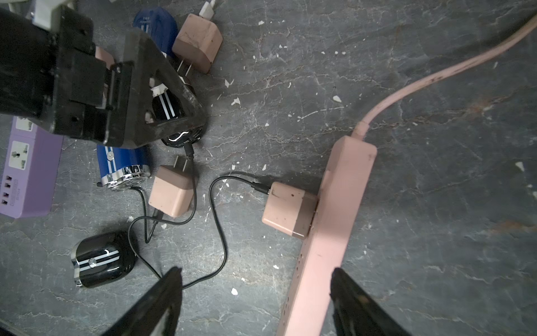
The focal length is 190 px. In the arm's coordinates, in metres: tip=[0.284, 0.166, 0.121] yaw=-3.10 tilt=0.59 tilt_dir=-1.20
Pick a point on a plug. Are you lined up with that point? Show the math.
Plug: pixel (291, 204)
Spot straight below the gripper: (279, 233)
Gap right in the image ≈ 0.012 m
Gap up in the image ≈ 0.026 m
Image right, in the arm's axes = (cos(yaw), sin(yaw)) = (cos(-3.10), sin(-3.10)) = (-0.999, -0.042)
Image up, in the arm's axes = (-sin(yaw), cos(yaw)) = (0.042, -0.999)
Move = gap right * image right + gap up * image up = 0.012 * (-0.999, -0.042) + 0.026 * (0.042, -0.999) = (-0.011, -0.026) m
Target = tip + move = (0.284, 0.166) + (-0.011, -0.026) = (0.273, 0.140) m
Distance to move = sqrt((-0.011)^2 + (-0.026)^2) = 0.028 m
Lined up (within 0.02 m)? 0.028 >= 0.02, so no
